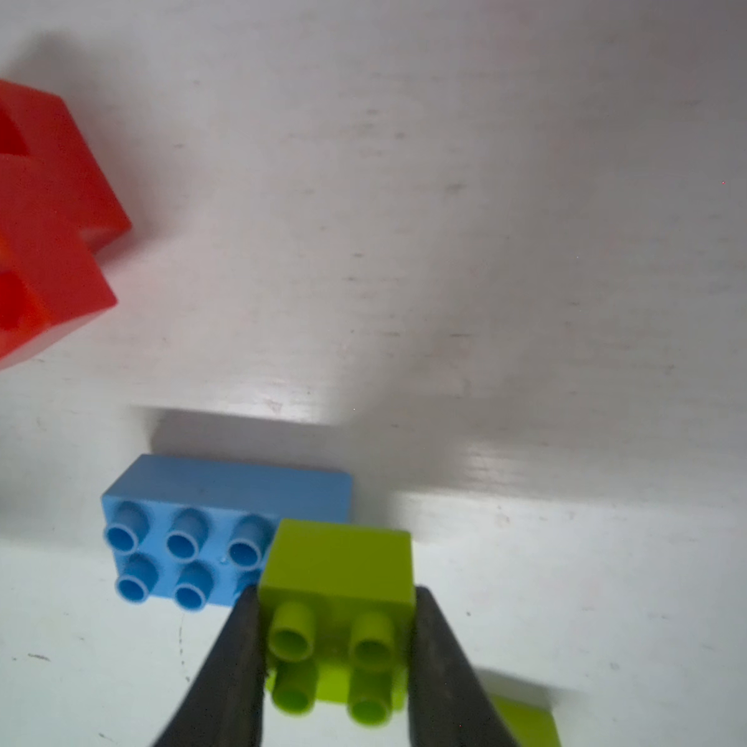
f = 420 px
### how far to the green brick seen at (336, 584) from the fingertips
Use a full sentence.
The separation between the fingertips and the green brick seen at (336, 584) measures 0.019 meters.

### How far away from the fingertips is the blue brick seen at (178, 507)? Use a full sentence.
The blue brick seen at (178, 507) sits 0.044 meters from the gripper's fingertips.

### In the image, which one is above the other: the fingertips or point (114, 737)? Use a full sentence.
In the image, the fingertips are above point (114, 737).

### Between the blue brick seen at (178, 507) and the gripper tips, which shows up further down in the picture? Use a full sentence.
In the picture, the gripper tips appear further down.

